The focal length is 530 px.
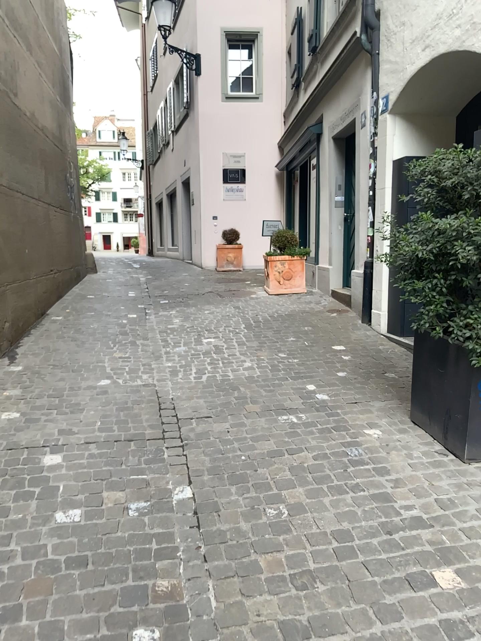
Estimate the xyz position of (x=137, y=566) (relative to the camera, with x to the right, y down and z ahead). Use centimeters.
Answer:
(-39, 97, 205)

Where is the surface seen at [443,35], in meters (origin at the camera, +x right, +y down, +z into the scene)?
(1.49, -2.04, 3.91)

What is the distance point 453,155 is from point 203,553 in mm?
2218

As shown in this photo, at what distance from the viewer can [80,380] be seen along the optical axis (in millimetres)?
4027

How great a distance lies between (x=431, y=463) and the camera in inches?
108

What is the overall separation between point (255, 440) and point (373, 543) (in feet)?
3.43

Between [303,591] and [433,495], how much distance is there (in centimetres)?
86

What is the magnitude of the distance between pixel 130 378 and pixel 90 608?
237cm

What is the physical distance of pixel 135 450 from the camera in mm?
2957

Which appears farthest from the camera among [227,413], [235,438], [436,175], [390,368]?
[390,368]

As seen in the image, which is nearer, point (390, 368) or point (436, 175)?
point (436, 175)

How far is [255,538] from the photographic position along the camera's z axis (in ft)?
7.26

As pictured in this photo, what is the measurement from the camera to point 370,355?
462 cm

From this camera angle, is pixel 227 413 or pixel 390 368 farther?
pixel 390 368

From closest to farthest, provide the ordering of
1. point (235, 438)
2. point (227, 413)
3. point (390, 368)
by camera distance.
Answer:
point (235, 438) → point (227, 413) → point (390, 368)

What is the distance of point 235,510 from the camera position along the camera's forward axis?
2.40m

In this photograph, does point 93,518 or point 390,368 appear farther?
point 390,368

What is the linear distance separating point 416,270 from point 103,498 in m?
2.04

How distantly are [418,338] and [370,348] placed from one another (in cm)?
184

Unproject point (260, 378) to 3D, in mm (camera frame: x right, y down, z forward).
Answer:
(163, 499, 4121)

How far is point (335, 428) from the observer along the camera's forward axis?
10.5 ft

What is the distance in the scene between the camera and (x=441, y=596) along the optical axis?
1865mm

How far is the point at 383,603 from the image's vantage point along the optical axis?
1.85m
